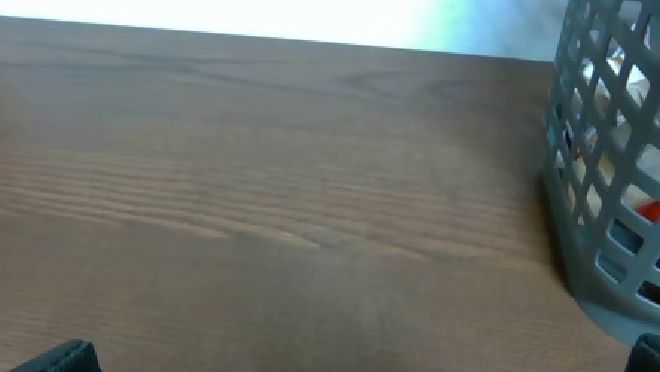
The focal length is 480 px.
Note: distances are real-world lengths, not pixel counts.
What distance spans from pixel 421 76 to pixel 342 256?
292 mm

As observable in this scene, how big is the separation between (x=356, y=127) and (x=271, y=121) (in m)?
0.080

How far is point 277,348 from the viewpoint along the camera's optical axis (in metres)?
0.267

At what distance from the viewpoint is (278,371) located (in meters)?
0.255

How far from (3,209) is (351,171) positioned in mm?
261

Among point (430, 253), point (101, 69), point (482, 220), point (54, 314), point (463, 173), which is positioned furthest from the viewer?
point (101, 69)

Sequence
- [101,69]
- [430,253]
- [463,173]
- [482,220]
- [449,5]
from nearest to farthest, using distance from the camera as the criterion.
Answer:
[430,253]
[482,220]
[463,173]
[101,69]
[449,5]

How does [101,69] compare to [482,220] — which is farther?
[101,69]

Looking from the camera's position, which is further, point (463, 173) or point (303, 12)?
point (303, 12)

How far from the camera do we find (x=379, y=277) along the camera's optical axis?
0.311 m

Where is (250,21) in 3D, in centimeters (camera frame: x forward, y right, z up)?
(60.7, -10.0, 20.5)

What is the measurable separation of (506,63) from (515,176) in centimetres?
23.1

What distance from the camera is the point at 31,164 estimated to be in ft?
1.273

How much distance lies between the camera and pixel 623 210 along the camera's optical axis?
233 mm

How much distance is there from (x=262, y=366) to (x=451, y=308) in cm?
11.9

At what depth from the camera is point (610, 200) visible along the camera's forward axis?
24.4 cm

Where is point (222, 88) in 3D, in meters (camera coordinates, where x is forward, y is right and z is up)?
(0.504, -0.112, 0.101)

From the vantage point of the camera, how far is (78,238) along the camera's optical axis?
0.325m

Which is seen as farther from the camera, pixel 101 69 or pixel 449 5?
pixel 449 5

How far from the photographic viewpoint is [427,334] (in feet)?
0.914

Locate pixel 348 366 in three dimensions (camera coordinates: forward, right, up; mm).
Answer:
(260, 10, -98)

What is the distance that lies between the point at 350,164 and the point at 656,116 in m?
0.236

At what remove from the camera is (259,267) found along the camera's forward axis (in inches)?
12.33
